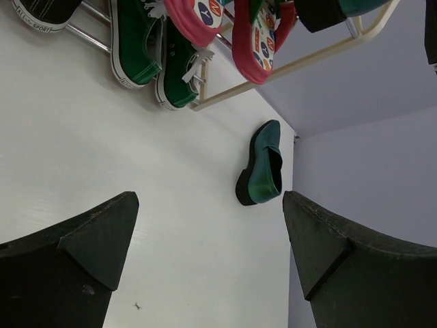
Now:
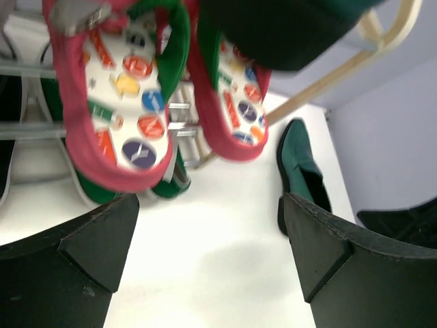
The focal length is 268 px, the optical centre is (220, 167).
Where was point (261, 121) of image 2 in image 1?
[270, 61]
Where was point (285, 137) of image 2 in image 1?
[262, 128]
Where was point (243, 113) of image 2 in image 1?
[262, 48]
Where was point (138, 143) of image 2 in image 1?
[207, 9]
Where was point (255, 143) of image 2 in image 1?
[264, 68]
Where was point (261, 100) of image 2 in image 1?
[273, 51]
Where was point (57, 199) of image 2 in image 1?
[89, 60]
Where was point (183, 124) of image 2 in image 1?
[220, 36]
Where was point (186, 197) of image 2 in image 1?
[178, 122]
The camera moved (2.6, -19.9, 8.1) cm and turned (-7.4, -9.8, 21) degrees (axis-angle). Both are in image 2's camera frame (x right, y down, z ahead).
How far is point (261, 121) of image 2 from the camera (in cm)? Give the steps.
Same point in image 1: (270, 61)
Lens distortion: small
Corrected for the turn = (270, 61) rotated by (7.4, 9.8, -21) degrees = (270, -7)
Shift in y = -7 − 121 = -128 px
Pixels from centre = -7 − 167 = -174 px
Depth = (focal length × move down − pixels from centre × move ahead) / shift = (268 × (-19.9) − (-174) × 8.1) / (-128) = (-5333.2 − (-1409.4)) / (-128) = -3923.8 / (-128) = 30.7 cm
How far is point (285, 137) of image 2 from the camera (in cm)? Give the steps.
Same point in image 1: (262, 128)
Lens distortion: small
Corrected for the turn = (262, 128) rotated by (7.4, 9.8, -21) degrees = (287, 68)
Shift in y = 68 − 137 = -69 px
Pixels from centre = 68 − 167 = -99 px
Depth = (focal length × move down − pixels from centre × move ahead) / shift = (268 × (-19.9) − (-99) × 8.1) / (-69) = (-5333.2 − (-801.9)) / (-69) = -4531.3 / (-69) = 65.7 cm
